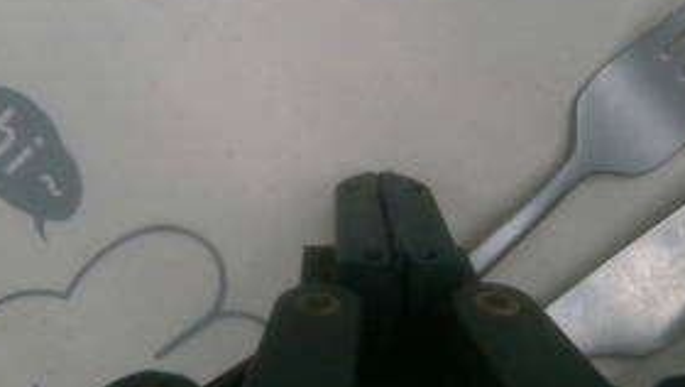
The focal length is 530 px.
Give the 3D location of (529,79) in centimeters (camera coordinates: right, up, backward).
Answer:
(4.0, 2.4, -11.4)

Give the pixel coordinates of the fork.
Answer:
(642, 91)

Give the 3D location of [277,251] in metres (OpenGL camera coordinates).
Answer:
(-0.014, -0.012, -0.113)

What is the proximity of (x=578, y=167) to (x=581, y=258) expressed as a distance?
0.063 ft

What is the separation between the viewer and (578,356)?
0.201ft

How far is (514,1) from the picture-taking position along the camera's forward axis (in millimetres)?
114

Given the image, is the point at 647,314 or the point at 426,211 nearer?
the point at 426,211

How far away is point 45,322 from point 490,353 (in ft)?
0.314

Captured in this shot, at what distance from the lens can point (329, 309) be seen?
0.069 meters

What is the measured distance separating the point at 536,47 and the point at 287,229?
66 millimetres

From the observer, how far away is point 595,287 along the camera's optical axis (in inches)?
4.30

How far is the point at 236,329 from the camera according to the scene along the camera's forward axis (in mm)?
113

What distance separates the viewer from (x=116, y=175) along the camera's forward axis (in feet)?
0.368

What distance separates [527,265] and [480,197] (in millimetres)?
17

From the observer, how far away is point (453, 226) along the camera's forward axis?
11.4 centimetres

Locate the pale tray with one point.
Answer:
(179, 8)

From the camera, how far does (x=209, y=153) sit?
11.2 centimetres

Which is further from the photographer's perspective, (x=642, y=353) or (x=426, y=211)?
(x=642, y=353)
